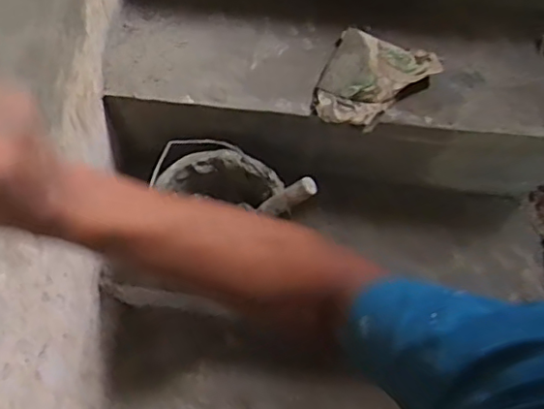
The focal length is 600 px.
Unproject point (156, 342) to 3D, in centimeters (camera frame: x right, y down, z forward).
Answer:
(-26.2, 31.0, 135.7)

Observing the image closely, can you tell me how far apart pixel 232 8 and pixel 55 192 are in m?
0.80

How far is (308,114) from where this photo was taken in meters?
1.03

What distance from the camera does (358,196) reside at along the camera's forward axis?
1295 mm

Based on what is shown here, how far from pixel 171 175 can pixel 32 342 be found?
0.39 meters

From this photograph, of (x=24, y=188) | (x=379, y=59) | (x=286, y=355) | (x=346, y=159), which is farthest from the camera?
(x=286, y=355)

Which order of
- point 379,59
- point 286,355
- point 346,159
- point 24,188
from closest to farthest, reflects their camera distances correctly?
point 24,188, point 379,59, point 346,159, point 286,355

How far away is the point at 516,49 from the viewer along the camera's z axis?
1.06 meters

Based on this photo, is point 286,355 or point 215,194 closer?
point 215,194

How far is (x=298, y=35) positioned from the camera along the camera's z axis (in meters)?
1.08

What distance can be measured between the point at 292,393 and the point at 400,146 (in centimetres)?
60.5

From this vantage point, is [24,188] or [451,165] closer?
[24,188]

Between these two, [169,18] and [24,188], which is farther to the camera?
[169,18]

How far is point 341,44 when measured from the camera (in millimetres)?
1071

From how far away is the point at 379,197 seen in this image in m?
1.29

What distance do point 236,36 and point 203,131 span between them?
206 mm

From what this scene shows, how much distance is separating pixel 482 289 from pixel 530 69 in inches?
17.59

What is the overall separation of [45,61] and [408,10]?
698 mm

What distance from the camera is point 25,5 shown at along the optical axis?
28.12 inches

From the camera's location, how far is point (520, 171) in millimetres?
1152

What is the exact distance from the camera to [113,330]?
1330mm

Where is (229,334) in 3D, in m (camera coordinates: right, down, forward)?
(-0.097, 0.293, 1.371)

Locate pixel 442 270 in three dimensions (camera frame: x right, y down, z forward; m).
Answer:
(0.347, 0.134, 1.258)
